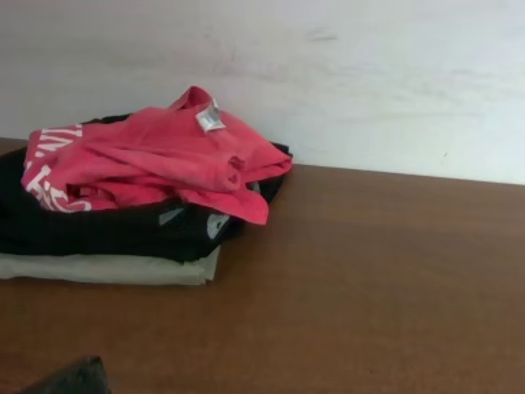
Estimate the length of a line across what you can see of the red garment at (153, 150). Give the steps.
True span ≈ 27.2 cm
Edge pixels: (28, 143), (290, 159)
Span in the image = √((290 - 28)² + (159 - 143)²) = 262 px
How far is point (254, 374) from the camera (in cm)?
31.0
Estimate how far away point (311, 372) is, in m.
0.316
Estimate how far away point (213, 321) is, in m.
0.352
